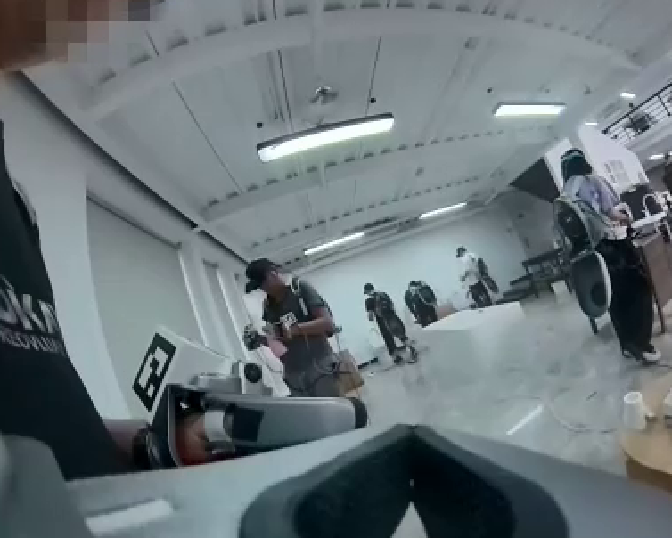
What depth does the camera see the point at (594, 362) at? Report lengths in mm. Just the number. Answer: 1403
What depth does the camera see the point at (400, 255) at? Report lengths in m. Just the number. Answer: 4.741
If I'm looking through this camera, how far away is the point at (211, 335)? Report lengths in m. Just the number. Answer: 2.933
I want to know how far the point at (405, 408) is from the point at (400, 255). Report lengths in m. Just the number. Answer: 2.821
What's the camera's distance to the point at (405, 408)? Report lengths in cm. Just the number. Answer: 257.7
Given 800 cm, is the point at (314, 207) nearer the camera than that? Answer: yes
